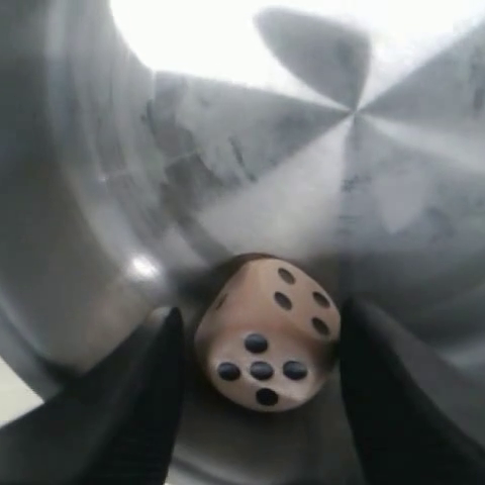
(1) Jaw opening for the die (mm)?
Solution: 33 mm
